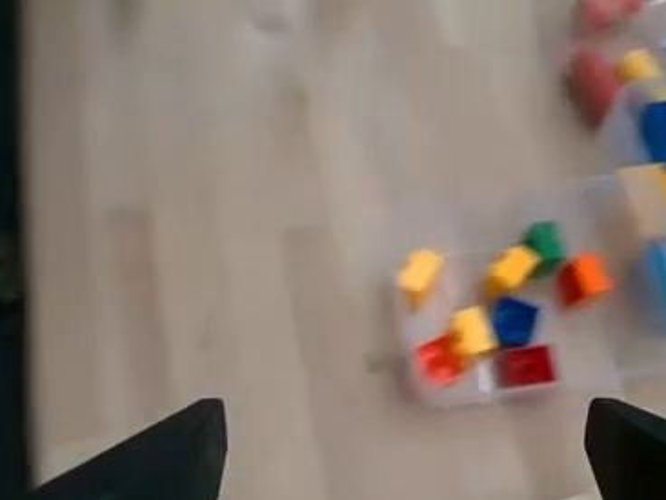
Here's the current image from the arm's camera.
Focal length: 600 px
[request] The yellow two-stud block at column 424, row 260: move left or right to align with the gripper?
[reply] Left.
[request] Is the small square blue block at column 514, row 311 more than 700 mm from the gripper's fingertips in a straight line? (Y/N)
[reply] N.
